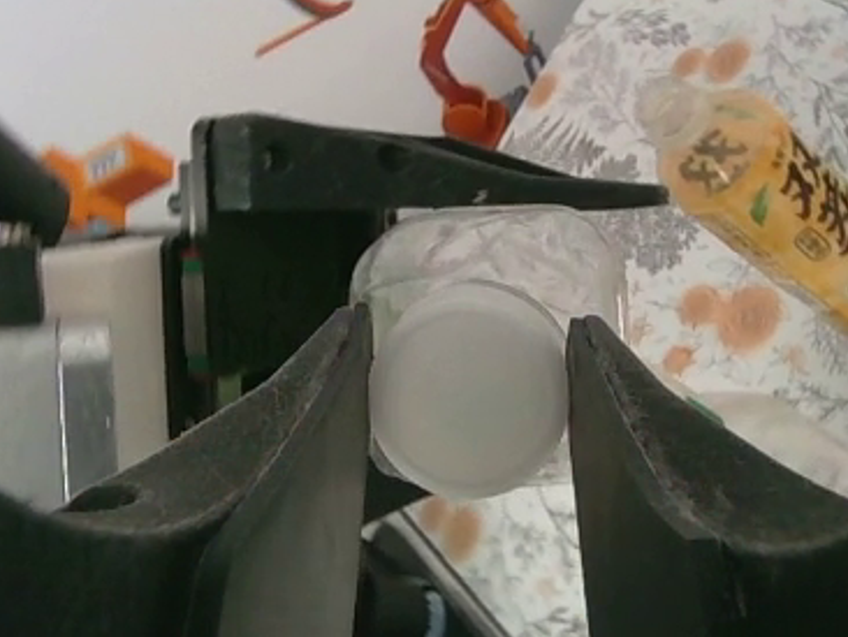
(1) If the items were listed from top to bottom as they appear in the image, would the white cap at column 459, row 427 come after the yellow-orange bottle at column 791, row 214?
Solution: yes
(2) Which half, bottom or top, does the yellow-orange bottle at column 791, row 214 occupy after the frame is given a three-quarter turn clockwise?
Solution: top
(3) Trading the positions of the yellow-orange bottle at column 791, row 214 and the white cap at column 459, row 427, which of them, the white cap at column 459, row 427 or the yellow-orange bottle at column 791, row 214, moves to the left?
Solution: the yellow-orange bottle
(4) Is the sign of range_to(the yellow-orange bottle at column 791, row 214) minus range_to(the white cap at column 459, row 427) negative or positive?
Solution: positive
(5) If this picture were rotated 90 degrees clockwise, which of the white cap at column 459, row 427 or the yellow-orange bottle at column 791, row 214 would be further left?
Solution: the white cap
